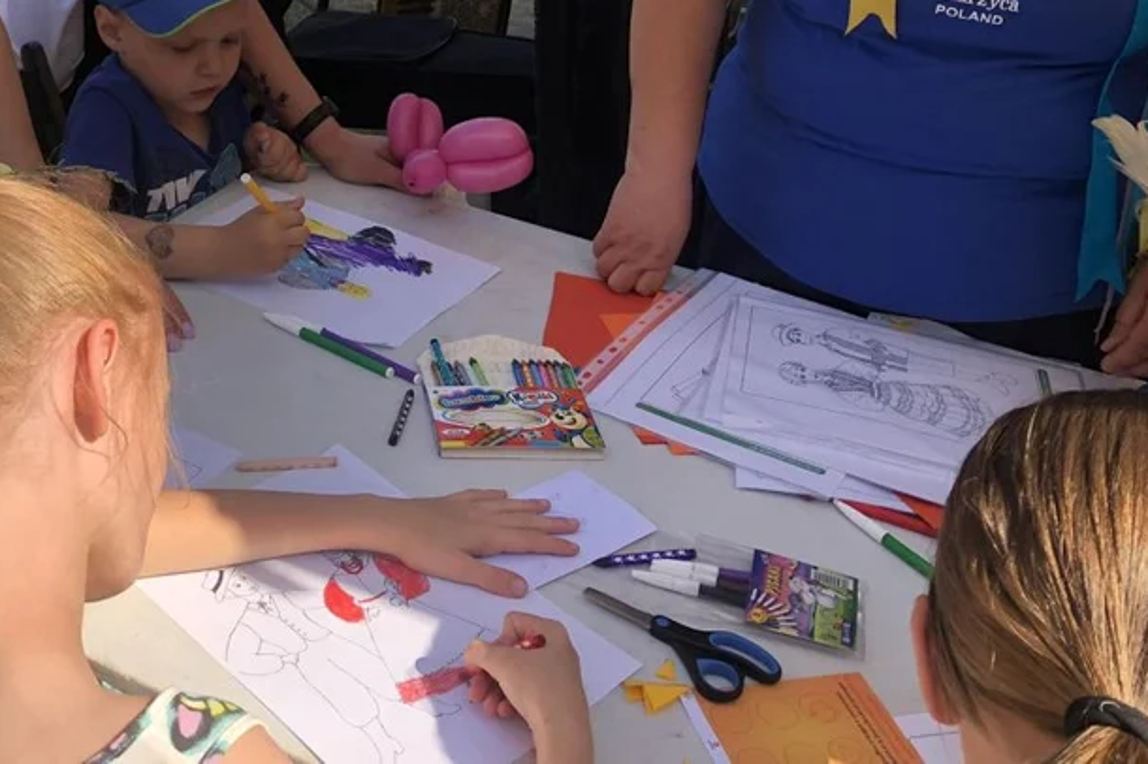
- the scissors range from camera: 151 cm
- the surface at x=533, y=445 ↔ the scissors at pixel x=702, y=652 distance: 25 cm
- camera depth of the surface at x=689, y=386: 178 cm
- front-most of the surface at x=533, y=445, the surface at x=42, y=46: The surface at x=533, y=445
